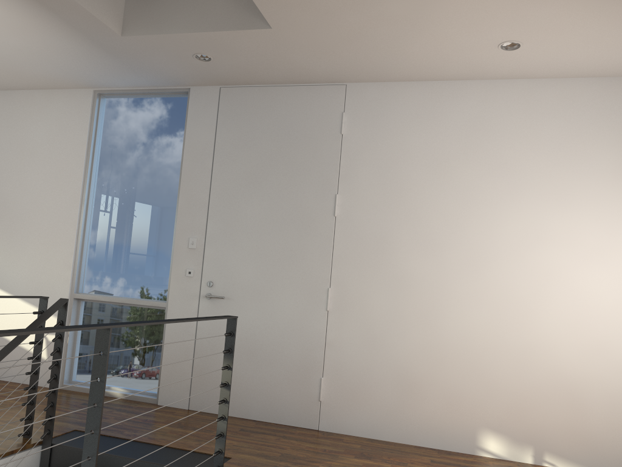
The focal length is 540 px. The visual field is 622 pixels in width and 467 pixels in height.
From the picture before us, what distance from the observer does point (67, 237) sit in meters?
3.93

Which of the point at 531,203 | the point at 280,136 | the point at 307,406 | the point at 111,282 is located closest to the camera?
the point at 531,203

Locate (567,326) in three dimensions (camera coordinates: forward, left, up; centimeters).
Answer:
(300, -143, -44)

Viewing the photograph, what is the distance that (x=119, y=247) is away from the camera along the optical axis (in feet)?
12.7

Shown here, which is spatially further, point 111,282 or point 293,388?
point 111,282

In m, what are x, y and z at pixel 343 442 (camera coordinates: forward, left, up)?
(3.08, -0.19, -1.12)

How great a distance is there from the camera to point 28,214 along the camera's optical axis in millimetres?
4040

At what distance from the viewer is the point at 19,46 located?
3.33 metres

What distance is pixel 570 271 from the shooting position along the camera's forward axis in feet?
9.91

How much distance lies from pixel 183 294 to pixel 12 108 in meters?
2.08

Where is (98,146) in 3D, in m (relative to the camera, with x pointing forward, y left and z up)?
(4.01, 1.58, 0.75)

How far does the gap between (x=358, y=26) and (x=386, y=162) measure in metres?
0.90

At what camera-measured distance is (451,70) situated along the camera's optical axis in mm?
3159

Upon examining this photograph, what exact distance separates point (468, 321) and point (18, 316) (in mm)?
3192

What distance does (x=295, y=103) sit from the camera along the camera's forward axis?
11.7 ft

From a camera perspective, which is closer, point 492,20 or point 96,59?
point 492,20

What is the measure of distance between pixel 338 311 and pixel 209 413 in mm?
1088

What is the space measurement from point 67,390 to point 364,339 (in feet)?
7.08

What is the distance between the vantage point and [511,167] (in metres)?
3.16

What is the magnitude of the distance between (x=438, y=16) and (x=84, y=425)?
2833mm

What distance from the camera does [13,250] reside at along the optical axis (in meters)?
4.05

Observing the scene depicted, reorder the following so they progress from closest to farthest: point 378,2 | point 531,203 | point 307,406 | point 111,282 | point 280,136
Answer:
point 378,2, point 531,203, point 307,406, point 280,136, point 111,282
